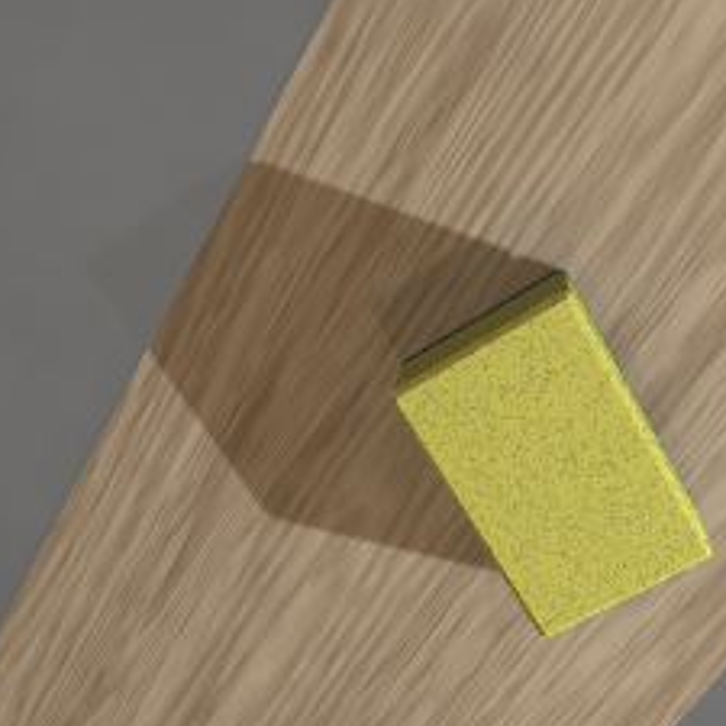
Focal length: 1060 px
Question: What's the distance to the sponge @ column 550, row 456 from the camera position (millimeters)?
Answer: 287 millimeters

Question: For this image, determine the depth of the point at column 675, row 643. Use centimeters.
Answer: 33.7 centimeters

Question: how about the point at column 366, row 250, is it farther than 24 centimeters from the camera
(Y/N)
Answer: Y

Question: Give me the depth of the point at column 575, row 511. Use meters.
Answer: 0.290 meters

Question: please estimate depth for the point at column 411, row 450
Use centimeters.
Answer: 33.4 centimeters

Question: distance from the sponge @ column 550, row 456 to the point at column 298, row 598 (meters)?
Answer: 0.111 meters

